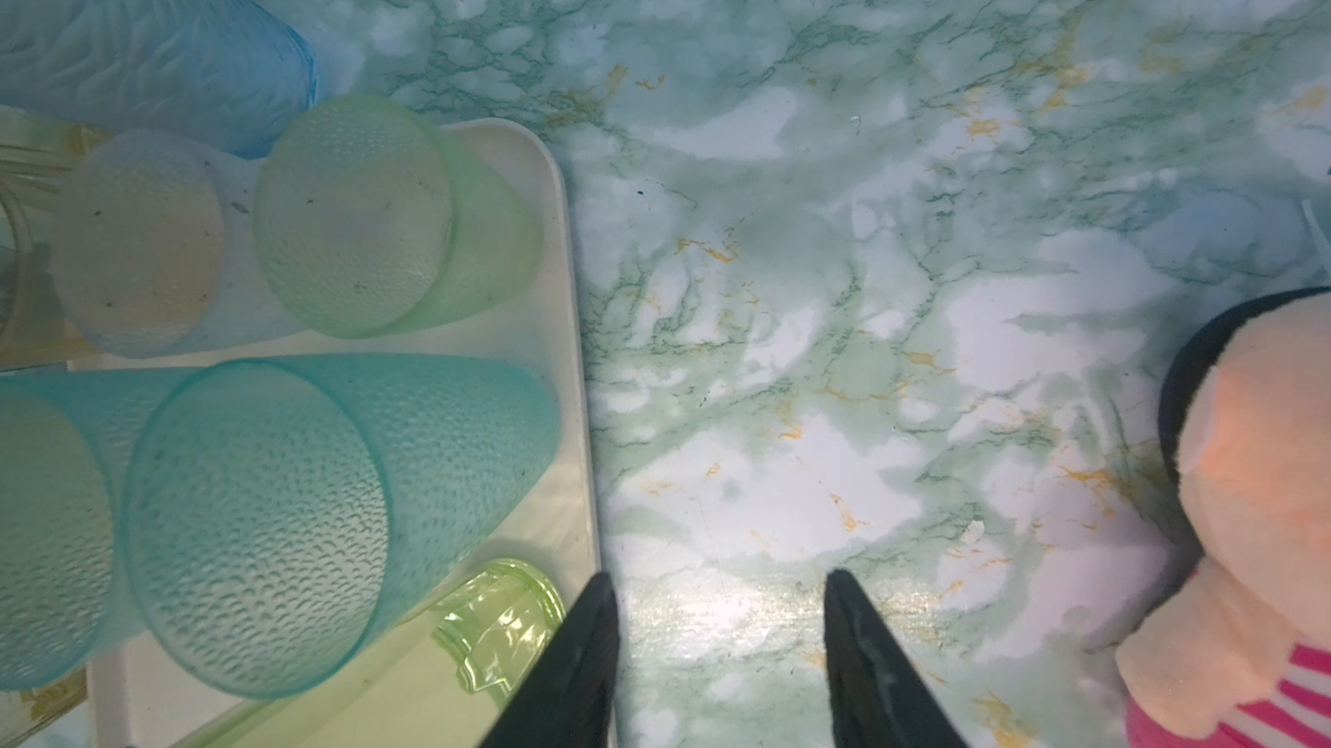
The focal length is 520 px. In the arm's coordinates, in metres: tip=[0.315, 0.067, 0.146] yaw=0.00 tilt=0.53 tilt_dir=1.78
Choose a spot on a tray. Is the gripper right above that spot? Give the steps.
Tray: pixel (149, 704)
Where the gripper would land: (749, 440)
Error right in the picture ≈ -0.308 m
Error up in the picture ≈ -0.130 m
Picture right, in the arm's axes = (cos(yaw), sin(yaw)) = (cos(0.00), sin(0.00)) = (1.000, 0.000)
Picture up, in the arm's axes = (-sin(yaw), cos(yaw)) = (0.000, 1.000)
Move = error right × picture right + error up × picture up = -0.308 × (1.000, 0.000) + (-0.130) × (0.000, 1.000) = (-0.308, -0.130) m
Goal = tip + move = (0.315, 0.067) + (-0.308, -0.130) = (0.007, -0.063) m
Length of the move = √((-0.308)² + (-0.130)²) = 0.334 m
Lined up (within 0.02 m)? 0.334 ≥ 0.02, so no
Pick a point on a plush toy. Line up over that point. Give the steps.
Plush toy: pixel (1271, 665)
Where the gripper would land: (749, 440)
Error right in the picture ≈ 0.153 m
Error up in the picture ≈ -0.047 m
Picture right, in the arm's axes = (cos(yaw), sin(yaw)) = (cos(0.00), sin(0.00)) = (1.000, 0.000)
Picture up, in the arm's axes = (-sin(yaw), cos(yaw)) = (0.000, 1.000)
Move = error right × picture right + error up × picture up = 0.153 × (1.000, 0.000) + (-0.047) × (0.000, 1.000) = (0.153, -0.047) m
Goal = tip + move = (0.315, 0.067) + (0.153, -0.047) = (0.468, 0.020) m
Length of the move = √(0.153² + (-0.047)²) = 0.160 m
Lined up before the move (within 0.02 m)? 0.160 ≥ 0.02, so no
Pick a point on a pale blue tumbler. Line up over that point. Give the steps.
Pale blue tumbler: pixel (324, 476)
Where the gripper would land: (749, 440)
Error right in the picture ≈ -0.097 m
Error up in the picture ≈ 0.013 m (measured parallel to the ground, though from here the point appears below the landing spot)
Picture right, in the arm's axes = (cos(yaw), sin(yaw)) = (cos(0.00), sin(0.00)) = (1.000, 0.000)
Picture up, in the arm's axes = (-sin(yaw), cos(yaw)) = (0.000, 1.000)
Move = error right × picture right + error up × picture up = -0.097 × (1.000, 0.000) + 0.013 × (0.000, 1.000) = (-0.097, 0.013) m
Goal = tip + move = (0.315, 0.067) + (-0.097, 0.013) = (0.218, 0.080) m
Length of the move = √((-0.097)² + 0.013²) = 0.098 m
Lined up before the move (within 0.02 m)? 0.098 ≥ 0.02, so no
